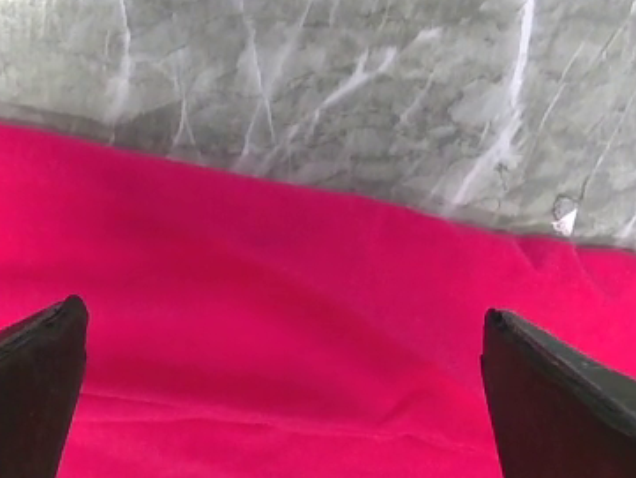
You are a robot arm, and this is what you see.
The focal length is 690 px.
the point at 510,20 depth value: 0.215 metres.
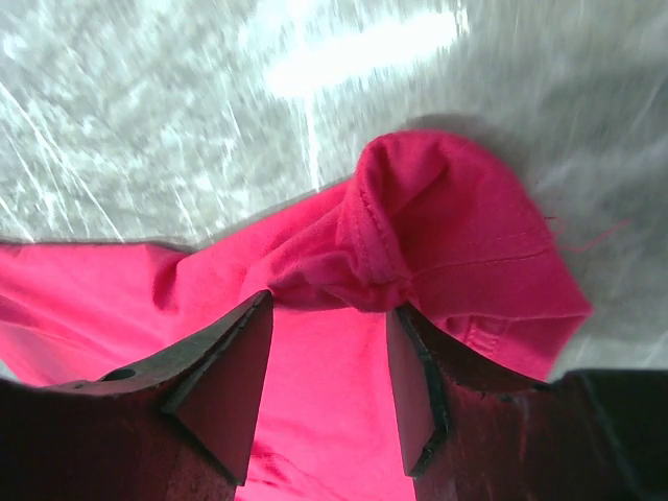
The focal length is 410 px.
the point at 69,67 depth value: 0.172 metres.
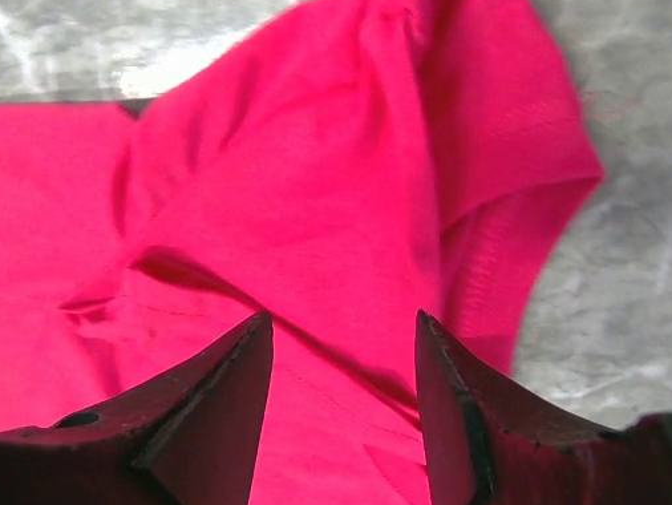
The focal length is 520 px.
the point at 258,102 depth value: 0.186 metres.
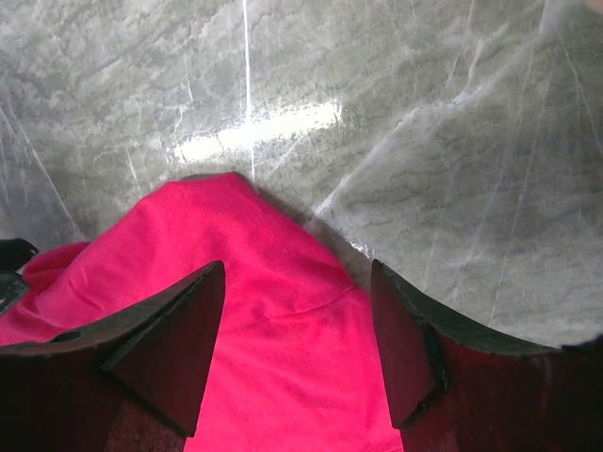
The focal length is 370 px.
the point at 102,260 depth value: 0.206 metres.
